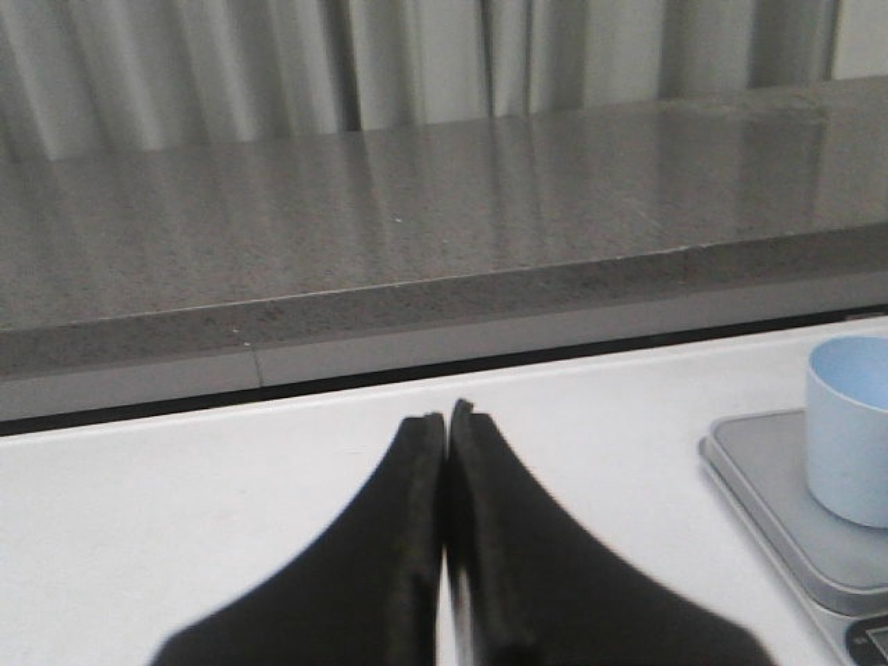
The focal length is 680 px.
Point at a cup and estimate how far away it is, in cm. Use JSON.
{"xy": [847, 419], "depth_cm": 34.0}
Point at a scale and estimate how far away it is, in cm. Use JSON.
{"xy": [830, 558], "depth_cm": 35.3}
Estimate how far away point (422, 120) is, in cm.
113.6
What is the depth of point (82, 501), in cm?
48.6
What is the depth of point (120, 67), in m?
1.020
